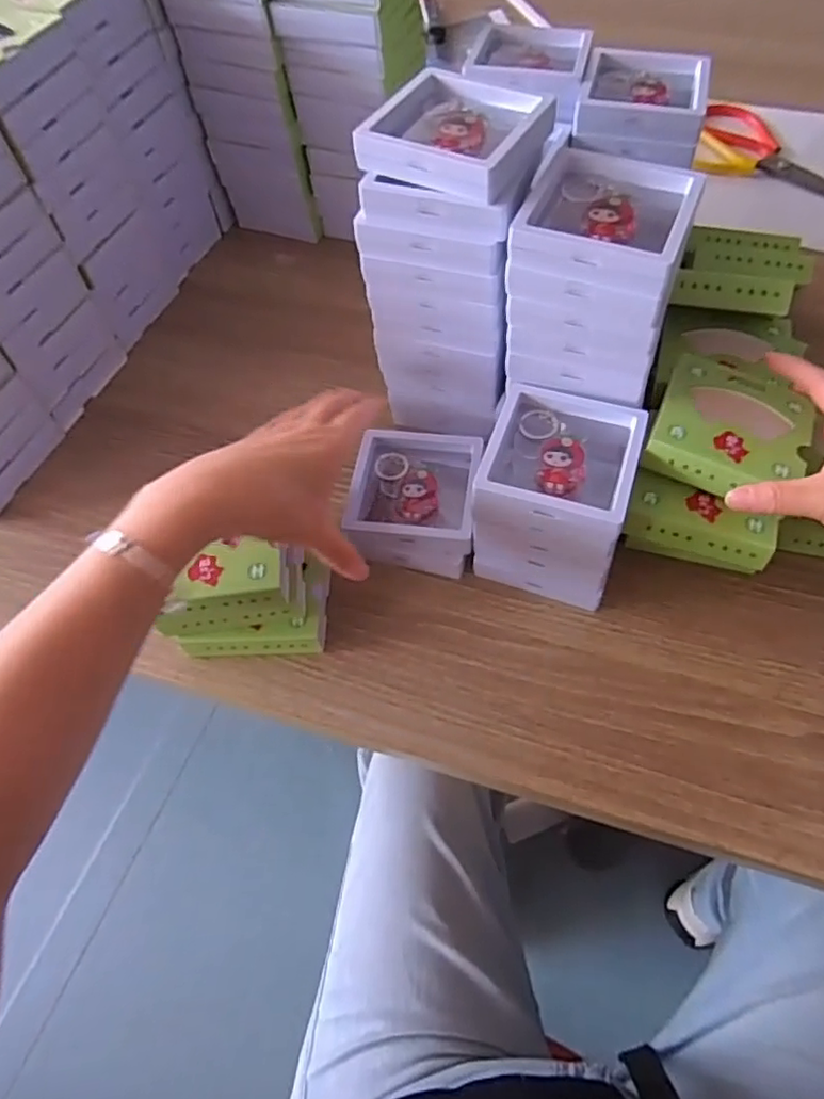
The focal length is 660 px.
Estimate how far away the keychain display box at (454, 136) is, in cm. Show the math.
Edge pixels: (360, 124), (536, 169)
Physical size ≈ 10.7 cm
Size in pixels = √((536 − 360)² + (169 − 124)²) = 182 px
Distance from the camera = focal length × physical size ÷ size in pixels = 660 × 10.7 ÷ 182 = 38.8 cm
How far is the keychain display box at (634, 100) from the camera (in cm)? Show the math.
Edge pixels: (578, 99), (708, 98)
Physical size ≈ 9.7 cm
Size in pixels = √((708 − 578)² + (99 − 98)²) = 130 px
Distance from the camera = focal length × physical size ÷ size in pixels = 660 × 9.7 ÷ 130 = 49.2 cm
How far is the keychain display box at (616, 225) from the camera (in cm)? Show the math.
Edge pixels: (523, 203), (685, 244)
Physical size ≈ 9.5 cm
Size in pixels = √((685 − 523)² + (244 − 203)²) = 167 px
Distance from the camera = focal length × physical size ÷ size in pixels = 660 × 9.5 ÷ 167 = 37.5 cm
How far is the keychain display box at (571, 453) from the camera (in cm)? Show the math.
Edge pixels: (483, 453), (632, 486)
Physical size ≈ 9.4 cm
Size in pixels = √((632 − 483)² + (486 − 453)²) = 153 px
Distance from the camera = focal length × physical size ÷ size in pixels = 660 × 9.4 ÷ 153 = 40.5 cm
